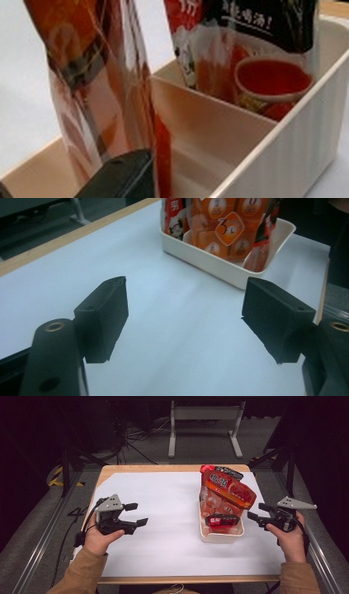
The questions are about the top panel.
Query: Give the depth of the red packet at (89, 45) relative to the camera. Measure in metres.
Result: 0.099
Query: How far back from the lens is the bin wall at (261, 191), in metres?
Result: 0.175
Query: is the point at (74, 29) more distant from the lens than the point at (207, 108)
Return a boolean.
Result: False
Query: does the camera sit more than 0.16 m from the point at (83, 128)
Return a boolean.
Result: False
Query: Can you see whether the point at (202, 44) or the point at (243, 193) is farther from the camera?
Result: point at (202, 44)
